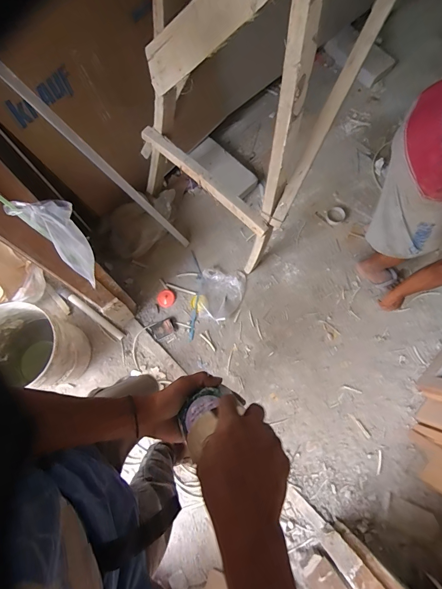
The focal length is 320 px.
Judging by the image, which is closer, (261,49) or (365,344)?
(261,49)

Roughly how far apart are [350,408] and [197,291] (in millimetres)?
854

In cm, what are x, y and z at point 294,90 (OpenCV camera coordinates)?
(15.6, -43.3, 67.1)

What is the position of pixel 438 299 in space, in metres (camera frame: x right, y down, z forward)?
(1.035, 0.024, 1.504)

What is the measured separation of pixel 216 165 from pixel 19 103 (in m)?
0.908

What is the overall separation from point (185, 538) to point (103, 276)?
1073 mm

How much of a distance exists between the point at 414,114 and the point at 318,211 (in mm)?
741

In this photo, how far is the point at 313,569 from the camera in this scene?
117.5 cm

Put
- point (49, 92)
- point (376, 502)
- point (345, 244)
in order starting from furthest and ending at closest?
point (345, 244) → point (376, 502) → point (49, 92)

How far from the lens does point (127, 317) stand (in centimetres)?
136.6

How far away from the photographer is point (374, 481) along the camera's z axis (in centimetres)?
132.2

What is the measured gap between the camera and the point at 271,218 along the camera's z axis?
1.055m

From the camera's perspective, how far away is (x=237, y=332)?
57.28 inches

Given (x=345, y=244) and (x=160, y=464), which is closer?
(x=160, y=464)

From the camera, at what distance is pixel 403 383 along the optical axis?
1.414 meters

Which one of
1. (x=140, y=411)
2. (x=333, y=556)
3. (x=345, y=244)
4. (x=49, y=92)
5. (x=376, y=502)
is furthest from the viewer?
(x=345, y=244)

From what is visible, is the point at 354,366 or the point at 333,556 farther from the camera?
the point at 354,366

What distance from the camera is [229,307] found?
4.872 ft

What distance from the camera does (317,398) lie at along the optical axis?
1394mm

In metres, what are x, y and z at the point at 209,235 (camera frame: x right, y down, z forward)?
(-0.058, -0.300, 1.623)

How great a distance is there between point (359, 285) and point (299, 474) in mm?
889

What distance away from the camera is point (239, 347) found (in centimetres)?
144.0

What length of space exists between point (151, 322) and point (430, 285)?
1138 mm
